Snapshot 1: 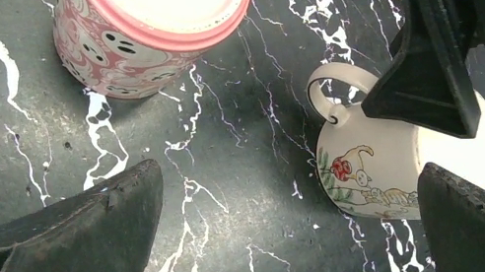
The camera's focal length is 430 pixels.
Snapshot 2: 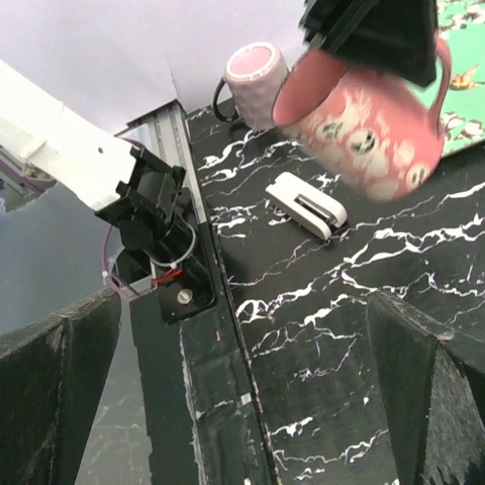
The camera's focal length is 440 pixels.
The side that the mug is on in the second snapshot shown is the right.
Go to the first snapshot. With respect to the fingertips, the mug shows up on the right side of the frame.
